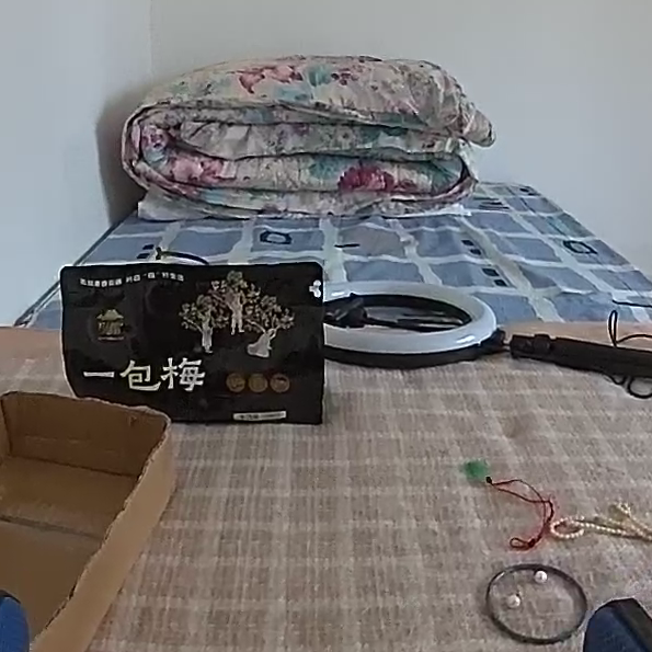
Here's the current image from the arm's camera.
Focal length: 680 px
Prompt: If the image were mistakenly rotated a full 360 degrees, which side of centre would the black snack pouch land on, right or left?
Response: Left.

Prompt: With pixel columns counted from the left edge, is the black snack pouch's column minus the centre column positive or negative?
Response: Negative.

